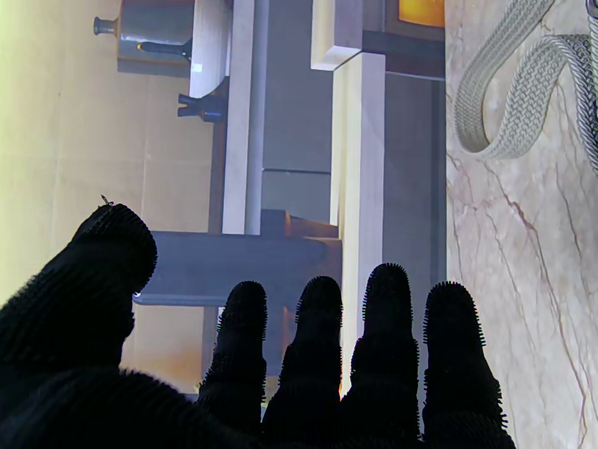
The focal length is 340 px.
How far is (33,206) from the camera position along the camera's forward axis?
38.3cm

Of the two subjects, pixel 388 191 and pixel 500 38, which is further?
pixel 388 191

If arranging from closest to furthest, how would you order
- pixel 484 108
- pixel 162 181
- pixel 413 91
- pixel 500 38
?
pixel 500 38 → pixel 484 108 → pixel 162 181 → pixel 413 91

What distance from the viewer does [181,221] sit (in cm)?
39.8

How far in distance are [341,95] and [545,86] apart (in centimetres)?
23.6

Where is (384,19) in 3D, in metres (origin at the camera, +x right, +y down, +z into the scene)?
(0.114, -0.272, 0.462)

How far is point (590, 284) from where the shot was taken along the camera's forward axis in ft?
0.702

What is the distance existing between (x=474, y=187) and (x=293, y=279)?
0.227 metres

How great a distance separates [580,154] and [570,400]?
0.542ft

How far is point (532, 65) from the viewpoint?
24.6 cm

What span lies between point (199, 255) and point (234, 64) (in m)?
0.240

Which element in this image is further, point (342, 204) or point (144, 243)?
point (342, 204)

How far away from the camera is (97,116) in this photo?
0.403 m

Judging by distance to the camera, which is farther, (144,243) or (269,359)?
(269,359)

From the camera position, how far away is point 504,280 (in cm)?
31.0

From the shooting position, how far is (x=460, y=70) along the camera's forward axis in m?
0.420

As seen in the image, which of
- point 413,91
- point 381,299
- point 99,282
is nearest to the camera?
point 99,282

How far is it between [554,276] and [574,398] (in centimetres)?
8.2

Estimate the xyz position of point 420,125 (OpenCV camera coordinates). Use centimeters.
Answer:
(15.9, -12.9, 45.1)

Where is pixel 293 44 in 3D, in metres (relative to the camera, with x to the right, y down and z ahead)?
(-0.007, -0.229, 0.442)

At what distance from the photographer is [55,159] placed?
1.286 ft

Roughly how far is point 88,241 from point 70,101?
0.426 metres

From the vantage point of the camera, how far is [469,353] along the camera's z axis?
99 millimetres
